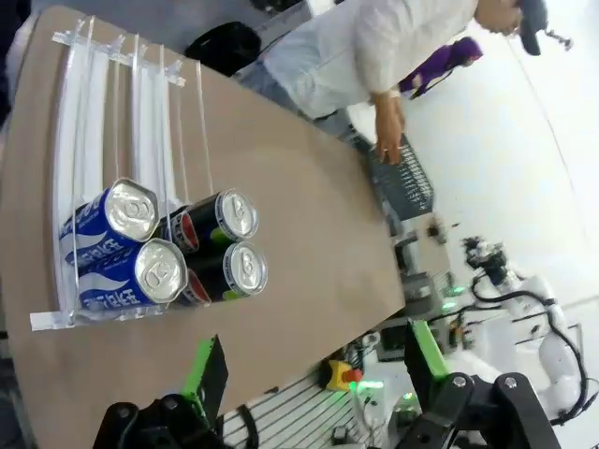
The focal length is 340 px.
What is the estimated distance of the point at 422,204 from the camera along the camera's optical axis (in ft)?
3.463

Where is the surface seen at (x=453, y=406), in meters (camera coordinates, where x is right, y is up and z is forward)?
(0.043, -0.050, 0.081)

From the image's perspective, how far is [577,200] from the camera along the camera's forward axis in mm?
3070

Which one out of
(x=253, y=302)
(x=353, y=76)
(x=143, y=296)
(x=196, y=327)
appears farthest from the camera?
(x=353, y=76)

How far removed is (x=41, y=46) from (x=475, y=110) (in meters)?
4.483

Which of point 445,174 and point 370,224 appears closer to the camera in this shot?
point 370,224

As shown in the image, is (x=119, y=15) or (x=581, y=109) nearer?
(x=119, y=15)

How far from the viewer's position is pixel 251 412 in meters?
0.637

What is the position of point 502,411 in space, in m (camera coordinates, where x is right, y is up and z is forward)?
(0.062, -0.056, 0.081)

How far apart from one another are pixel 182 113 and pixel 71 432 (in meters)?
0.482

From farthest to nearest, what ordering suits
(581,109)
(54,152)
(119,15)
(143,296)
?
(581,109) > (119,15) > (54,152) > (143,296)

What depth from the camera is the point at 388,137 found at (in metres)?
0.920

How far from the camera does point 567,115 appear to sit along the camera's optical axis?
3.065 metres

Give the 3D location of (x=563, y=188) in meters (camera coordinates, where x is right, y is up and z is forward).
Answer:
(3.137, 0.492, 3.162)

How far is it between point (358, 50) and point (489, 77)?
12.863 ft

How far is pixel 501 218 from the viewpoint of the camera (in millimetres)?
3634

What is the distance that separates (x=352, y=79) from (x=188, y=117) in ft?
1.841

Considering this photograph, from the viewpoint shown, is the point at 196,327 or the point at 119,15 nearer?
the point at 196,327

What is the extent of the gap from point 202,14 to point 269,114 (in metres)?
1.848

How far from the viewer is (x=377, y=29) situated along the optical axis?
750 millimetres

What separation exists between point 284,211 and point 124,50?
0.428 m

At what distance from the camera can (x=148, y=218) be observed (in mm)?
252

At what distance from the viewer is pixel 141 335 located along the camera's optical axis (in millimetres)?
363
